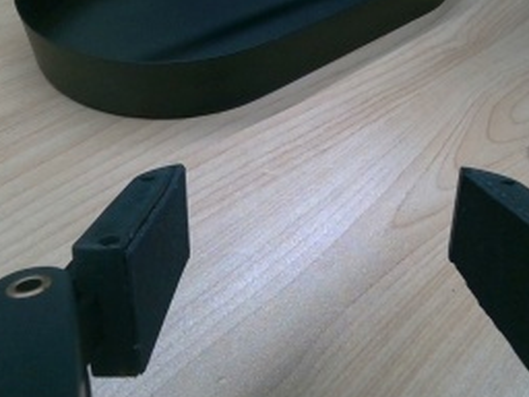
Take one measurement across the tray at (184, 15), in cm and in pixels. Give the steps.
Physical span ≈ 21.8 cm
Edges: (23, 20), (412, 20)
Span in pixels = 412 - 23 = 389 px
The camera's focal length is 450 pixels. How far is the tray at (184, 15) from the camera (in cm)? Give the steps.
Depth = focal length * physical span / span in pixels = 450 * 21.8 / 389 = 25.2 cm
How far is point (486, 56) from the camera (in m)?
0.258
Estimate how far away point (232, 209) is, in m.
0.175
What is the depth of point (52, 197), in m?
0.174
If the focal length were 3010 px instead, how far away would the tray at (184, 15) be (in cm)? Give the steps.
Depth = focal length * physical span / span in pixels = 3010 * 21.8 / 389 = 168.7 cm
